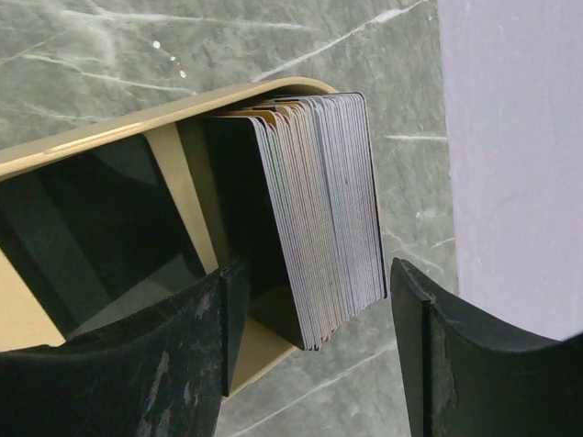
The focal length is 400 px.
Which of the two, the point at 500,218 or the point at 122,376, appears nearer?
the point at 122,376

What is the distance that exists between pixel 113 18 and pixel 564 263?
0.282 meters

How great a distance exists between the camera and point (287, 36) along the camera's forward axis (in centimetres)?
18.1

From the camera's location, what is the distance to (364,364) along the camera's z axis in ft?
0.878

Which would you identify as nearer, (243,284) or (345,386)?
(243,284)

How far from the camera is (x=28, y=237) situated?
135 mm

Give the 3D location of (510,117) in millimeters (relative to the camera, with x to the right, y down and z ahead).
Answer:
(138, -64, 237)

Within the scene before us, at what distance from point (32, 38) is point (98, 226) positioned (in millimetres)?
61

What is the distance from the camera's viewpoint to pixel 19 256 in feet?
0.443

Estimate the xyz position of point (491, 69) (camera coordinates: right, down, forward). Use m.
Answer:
(0.124, -0.093, 0.234)

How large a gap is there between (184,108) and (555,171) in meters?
0.222

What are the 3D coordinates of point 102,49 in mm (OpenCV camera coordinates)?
(-63, -57, 141)

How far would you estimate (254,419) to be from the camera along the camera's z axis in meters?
0.218

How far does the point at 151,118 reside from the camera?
11.4 centimetres

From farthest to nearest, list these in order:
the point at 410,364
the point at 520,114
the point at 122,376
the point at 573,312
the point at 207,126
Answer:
the point at 573,312
the point at 520,114
the point at 207,126
the point at 410,364
the point at 122,376

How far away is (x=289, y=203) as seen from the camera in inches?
5.03

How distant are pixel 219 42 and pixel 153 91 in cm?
3.4

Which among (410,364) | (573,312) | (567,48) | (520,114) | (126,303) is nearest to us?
(410,364)

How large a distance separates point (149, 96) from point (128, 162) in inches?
1.03

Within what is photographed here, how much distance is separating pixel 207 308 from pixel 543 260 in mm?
250

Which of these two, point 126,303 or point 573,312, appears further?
point 573,312

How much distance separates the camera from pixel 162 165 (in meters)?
0.155

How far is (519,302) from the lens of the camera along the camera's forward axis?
0.288 m
